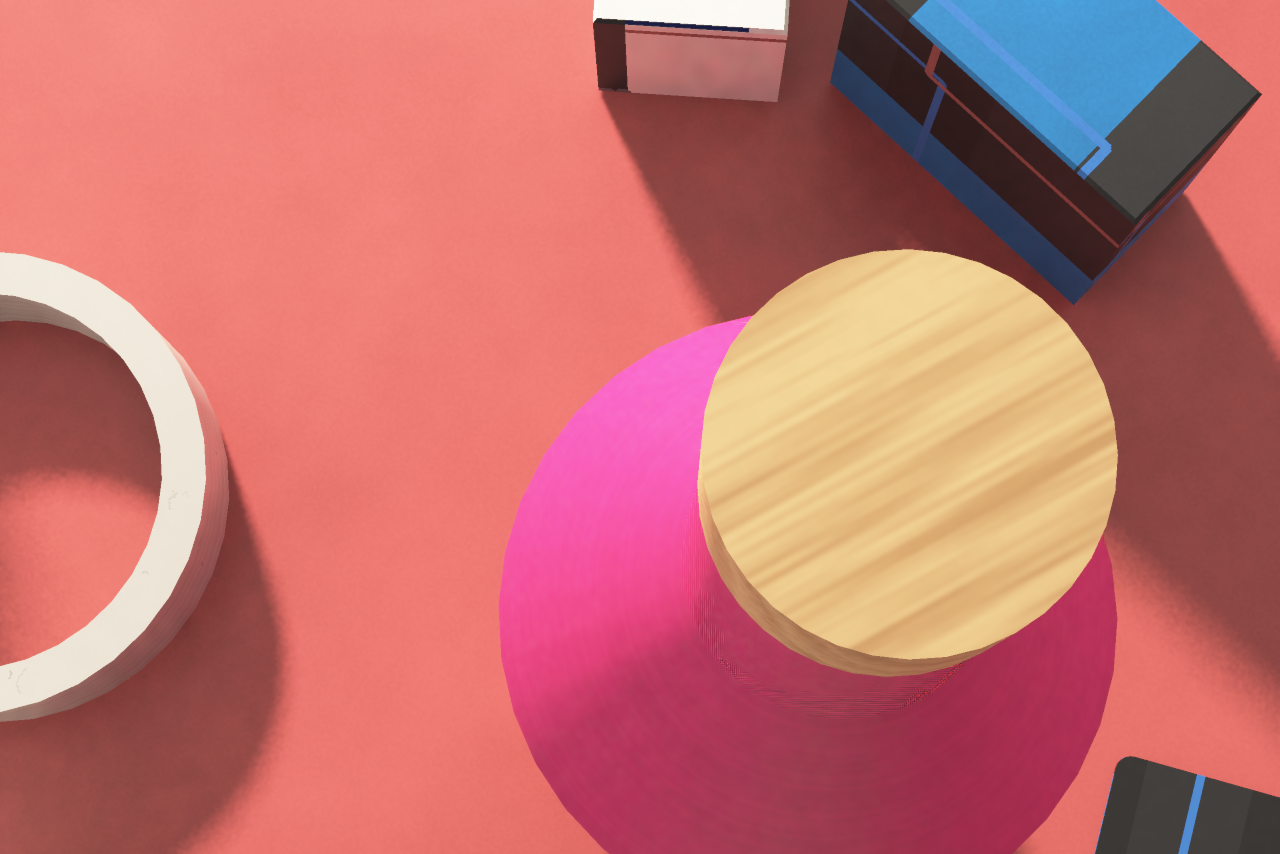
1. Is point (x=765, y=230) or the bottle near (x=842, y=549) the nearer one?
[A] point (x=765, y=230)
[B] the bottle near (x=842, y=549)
[B] the bottle near (x=842, y=549)
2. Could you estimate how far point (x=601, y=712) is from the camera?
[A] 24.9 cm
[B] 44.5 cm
[A] 24.9 cm
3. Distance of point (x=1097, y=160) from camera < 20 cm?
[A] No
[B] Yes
[A] No
